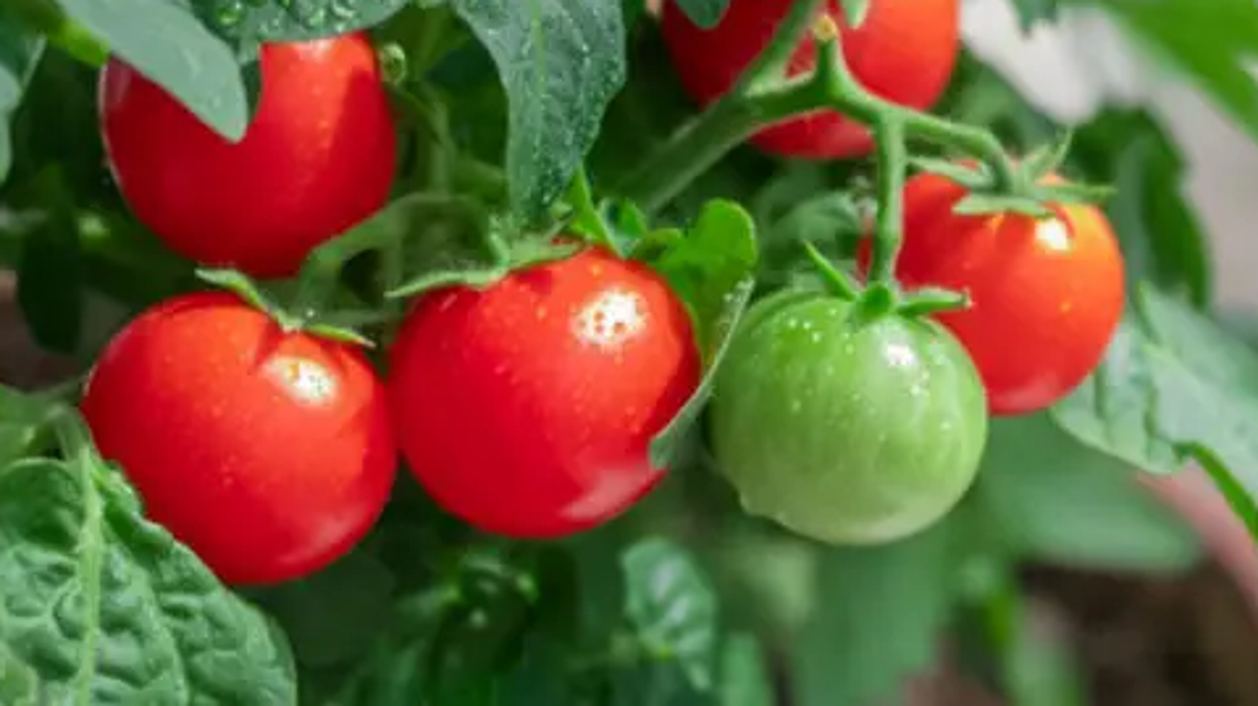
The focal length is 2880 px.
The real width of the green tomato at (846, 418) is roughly 3.2cm.
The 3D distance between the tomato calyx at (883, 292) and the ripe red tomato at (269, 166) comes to 7.3cm.
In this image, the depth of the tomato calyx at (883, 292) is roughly 33.4cm.
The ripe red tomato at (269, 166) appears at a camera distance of 33.4cm.
